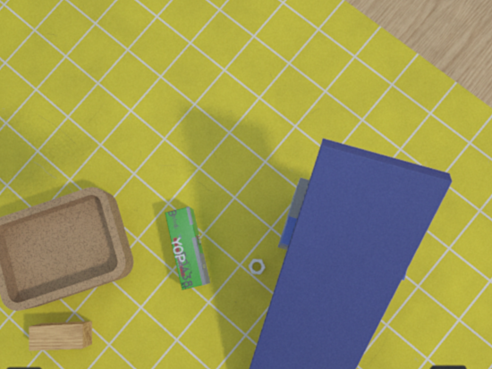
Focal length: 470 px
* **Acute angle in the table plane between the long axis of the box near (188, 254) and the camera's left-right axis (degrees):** 76
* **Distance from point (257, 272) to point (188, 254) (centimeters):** 6
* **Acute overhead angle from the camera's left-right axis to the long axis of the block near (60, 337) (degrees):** 3
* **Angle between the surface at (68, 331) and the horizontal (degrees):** 0
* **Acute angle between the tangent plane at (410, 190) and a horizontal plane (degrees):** 39
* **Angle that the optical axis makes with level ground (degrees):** 81
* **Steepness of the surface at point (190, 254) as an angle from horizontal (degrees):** 0
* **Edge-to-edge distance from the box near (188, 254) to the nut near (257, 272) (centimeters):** 4
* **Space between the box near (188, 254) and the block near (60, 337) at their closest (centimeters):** 9
